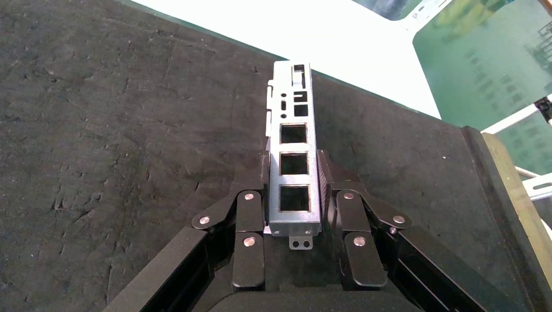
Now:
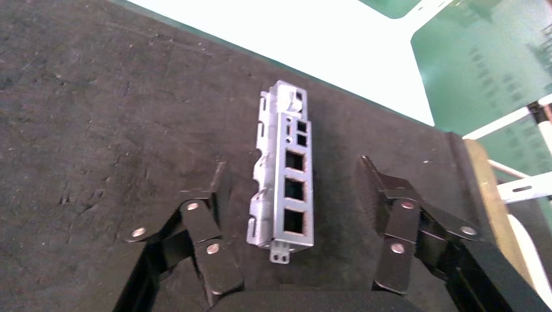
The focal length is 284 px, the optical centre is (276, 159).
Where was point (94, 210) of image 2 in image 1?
[90, 217]
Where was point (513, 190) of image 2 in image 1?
[533, 188]
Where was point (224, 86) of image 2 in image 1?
[230, 82]
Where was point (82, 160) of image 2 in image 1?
[77, 162]
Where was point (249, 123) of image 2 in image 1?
[257, 121]
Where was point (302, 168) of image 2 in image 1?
moved
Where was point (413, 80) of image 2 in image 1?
[418, 79]
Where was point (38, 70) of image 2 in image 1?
[29, 66]
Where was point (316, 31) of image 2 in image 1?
[317, 33]
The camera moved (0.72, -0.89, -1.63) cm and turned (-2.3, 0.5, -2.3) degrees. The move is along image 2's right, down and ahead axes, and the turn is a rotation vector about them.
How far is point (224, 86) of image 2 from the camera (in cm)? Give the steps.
Match in image 1: (230, 82)
Lens distortion: small
Without the rotation = (230, 82) rotated by (2.3, -0.5, 2.3) degrees = (230, 68)
Disparity in y = 68 - 86 = -18 px
Pixels from centre = 68 - 159 = -91 px
Depth = (focal length · move down - pixels from centre · move ahead) / disparity = (284 · (-0.89) - (-91) · (-1.63)) / (-18) = (-252.76 - 148.33) / (-18) = -401.09 / (-18) = 22.3 cm
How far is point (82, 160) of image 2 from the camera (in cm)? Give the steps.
Match in image 1: (77, 162)
Lens distortion: small
Without the rotation = (77, 162) rotated by (2.3, -0.5, 2.3) degrees = (73, 142)
Disparity in y = 142 - 160 = -18 px
Pixels from centre = 142 - 159 = -17 px
Depth = (focal length · move down - pixels from centre · move ahead) / disparity = (284 · (-0.89) - (-17) · (-1.63)) / (-18) = (-252.76 - 27.71) / (-18) = -280.47 / (-18) = 15.6 cm
